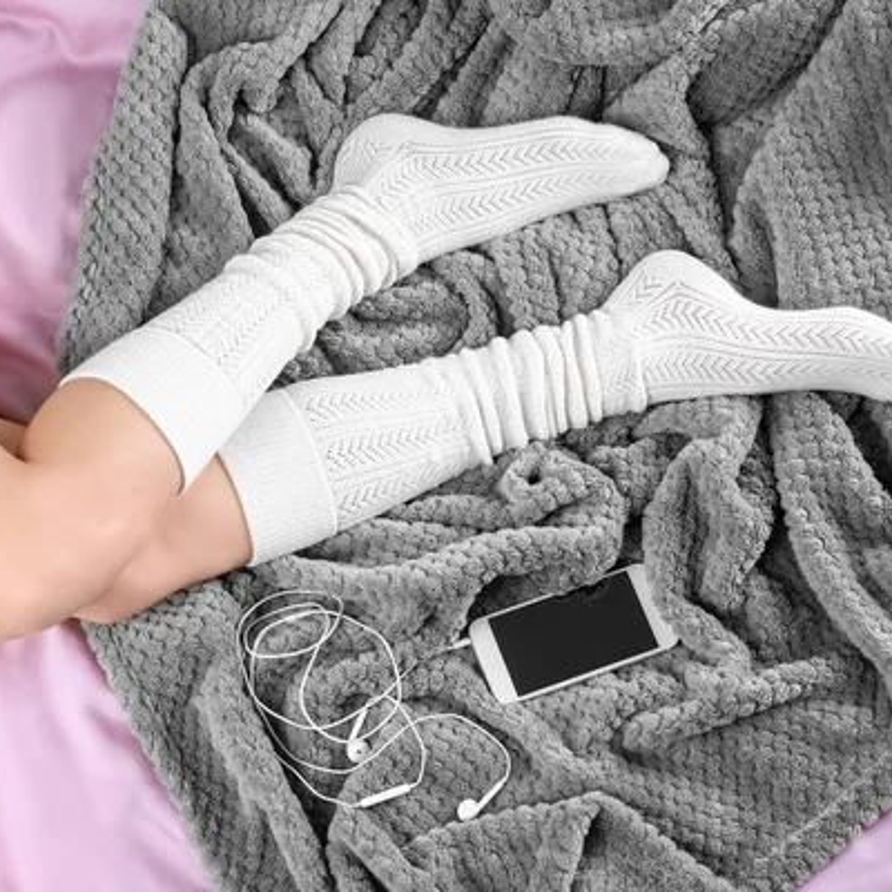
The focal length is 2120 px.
Does the smartphone @ 569,636 lie beyond 3 m of the camera? Answer yes or no.
No.

Straight-line distance, the white knitted sock @ 543,393 to the smartphone @ 569,636? Roughly is fine.
Straight line: 0.2 m.

Tell me if the white knitted sock @ 543,393 is nearer to the camera than 0.7 m. Answer yes or no.
No.

